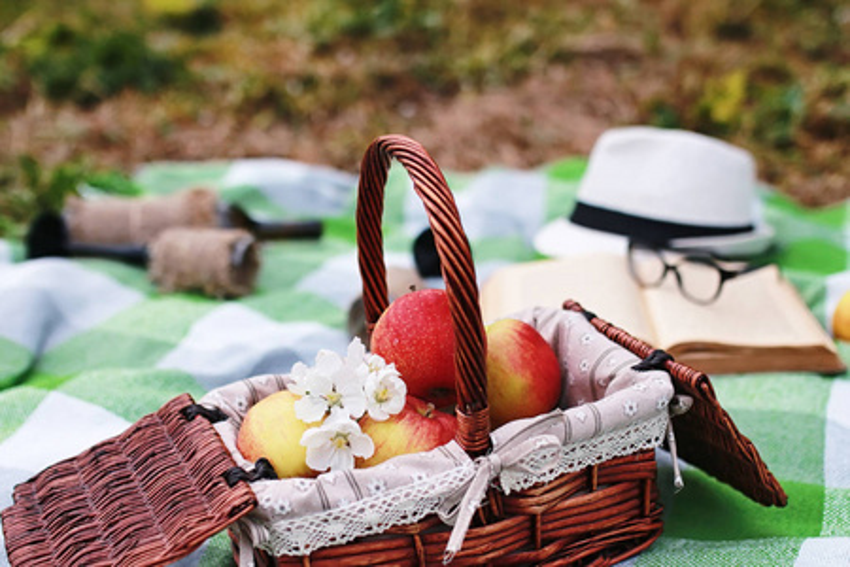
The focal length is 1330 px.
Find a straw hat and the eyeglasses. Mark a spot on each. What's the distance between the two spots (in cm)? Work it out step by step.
Straw hat: pixel (662, 197), depth ~ 133.1 cm
Eyeglasses: pixel (684, 269), depth ~ 128.5 cm
Offset in the image plane ~ 7.3 cm
Depth offset = 133.1 - 128.5 = 4.6 cm
Straight-line distance = sqrt(offset in the image plane**2 + depth offset**2) = sqrt(7.3**2 + 4.6**2) = 8.6 cm
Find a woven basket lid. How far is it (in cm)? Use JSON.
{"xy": [705, 426], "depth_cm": 91.9}
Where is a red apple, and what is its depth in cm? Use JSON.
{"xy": [420, 344], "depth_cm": 88.5}
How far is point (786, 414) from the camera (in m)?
1.080
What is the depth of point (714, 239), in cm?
134.6
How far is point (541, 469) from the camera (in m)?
0.848
